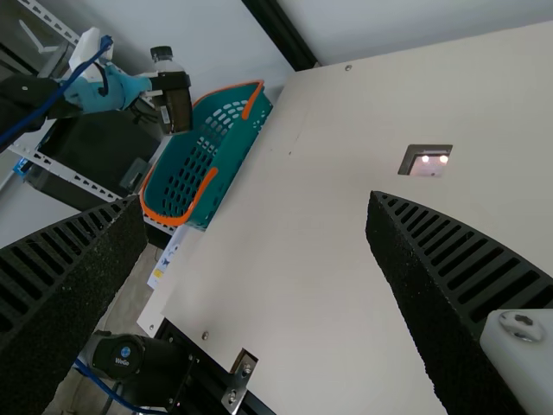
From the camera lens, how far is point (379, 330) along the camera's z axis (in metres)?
0.389

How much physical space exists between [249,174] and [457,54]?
41.8 cm

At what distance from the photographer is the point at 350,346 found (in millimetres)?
402

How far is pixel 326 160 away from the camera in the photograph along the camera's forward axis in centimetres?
57.9

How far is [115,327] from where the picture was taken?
2.198 meters

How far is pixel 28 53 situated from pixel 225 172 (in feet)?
3.257

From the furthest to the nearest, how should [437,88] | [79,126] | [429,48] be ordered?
[79,126], [429,48], [437,88]

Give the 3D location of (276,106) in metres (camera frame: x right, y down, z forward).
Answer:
(0.000, -0.225, 0.763)

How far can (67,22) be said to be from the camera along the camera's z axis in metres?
1.217

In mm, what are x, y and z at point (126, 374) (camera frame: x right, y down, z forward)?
(-215, 240, 481)

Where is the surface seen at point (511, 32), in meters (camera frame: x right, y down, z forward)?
(0.330, -0.245, 0.471)

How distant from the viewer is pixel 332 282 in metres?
0.459

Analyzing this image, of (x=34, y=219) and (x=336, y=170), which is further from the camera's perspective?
(x=34, y=219)

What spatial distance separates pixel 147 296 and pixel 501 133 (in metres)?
2.105

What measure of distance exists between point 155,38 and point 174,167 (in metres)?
0.449

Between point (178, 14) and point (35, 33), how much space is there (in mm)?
533

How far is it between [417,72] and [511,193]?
10.58 inches

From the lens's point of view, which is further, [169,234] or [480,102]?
[169,234]

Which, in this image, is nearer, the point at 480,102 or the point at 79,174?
the point at 480,102

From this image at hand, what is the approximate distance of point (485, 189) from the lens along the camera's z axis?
0.390 m

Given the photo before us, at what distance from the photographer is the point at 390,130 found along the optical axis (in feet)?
1.715

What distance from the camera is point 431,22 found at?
56.7 cm

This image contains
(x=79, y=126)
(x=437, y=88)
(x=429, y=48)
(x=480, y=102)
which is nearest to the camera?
(x=480, y=102)
